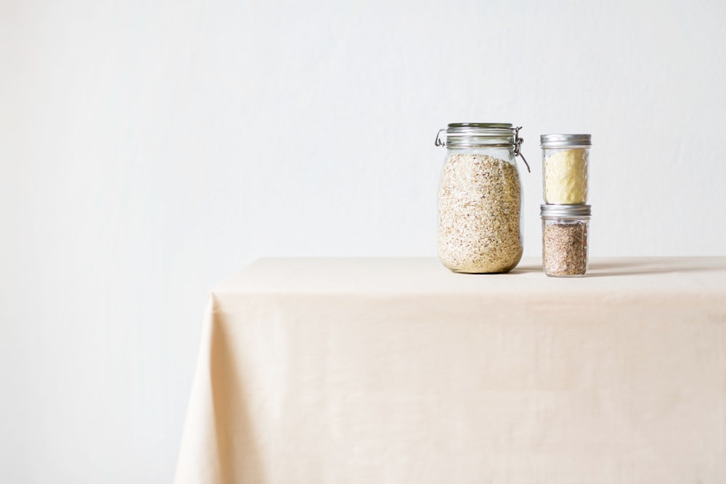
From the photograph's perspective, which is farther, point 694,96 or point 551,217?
point 694,96

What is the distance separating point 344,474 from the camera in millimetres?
1052

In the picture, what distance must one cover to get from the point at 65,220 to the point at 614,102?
1518 mm

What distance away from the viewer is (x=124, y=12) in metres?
2.07

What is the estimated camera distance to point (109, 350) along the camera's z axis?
6.95 feet

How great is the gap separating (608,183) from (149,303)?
1.29m

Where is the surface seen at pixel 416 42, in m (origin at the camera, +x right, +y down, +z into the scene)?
(0.14, -0.53, 2.02)

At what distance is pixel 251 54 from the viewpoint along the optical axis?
6.73 feet

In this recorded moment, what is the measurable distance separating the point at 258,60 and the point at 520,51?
698 millimetres

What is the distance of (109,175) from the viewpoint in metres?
2.10

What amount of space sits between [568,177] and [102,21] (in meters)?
1.45

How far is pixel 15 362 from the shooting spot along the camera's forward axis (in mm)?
2129

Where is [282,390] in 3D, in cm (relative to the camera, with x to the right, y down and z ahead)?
(-11, 21, 106)

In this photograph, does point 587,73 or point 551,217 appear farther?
point 587,73

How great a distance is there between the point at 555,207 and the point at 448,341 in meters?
0.29

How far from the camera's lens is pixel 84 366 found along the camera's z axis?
2123 millimetres

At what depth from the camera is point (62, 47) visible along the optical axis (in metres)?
2.09

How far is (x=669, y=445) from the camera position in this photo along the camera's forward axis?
1.03m

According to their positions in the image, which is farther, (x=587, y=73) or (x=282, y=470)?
(x=587, y=73)

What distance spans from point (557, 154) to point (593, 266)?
0.80 feet

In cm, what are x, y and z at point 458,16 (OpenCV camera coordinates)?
(25, -59, 201)
